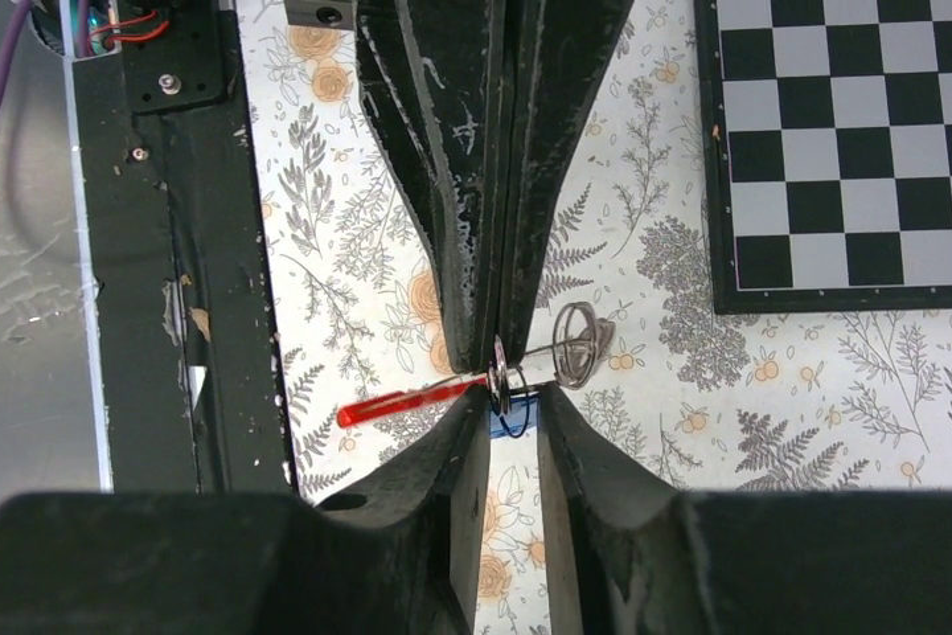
1. In order to align with the chessboard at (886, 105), should the arm translate left or right?
right
2. At what distance from the camera does the chessboard appear (inches)?
14.8 inches
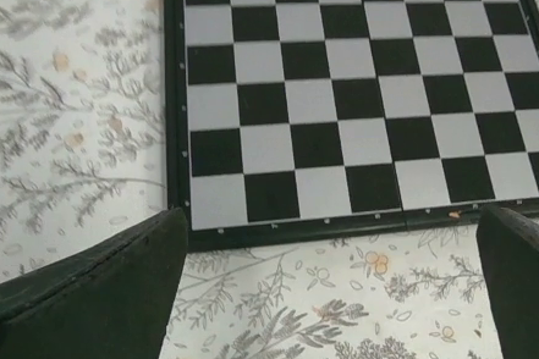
3. In order to align with the checkerboard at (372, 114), should the arm translate left or right?
right
4. At what distance from the camera does the checkerboard appear (inches)?
15.5 inches
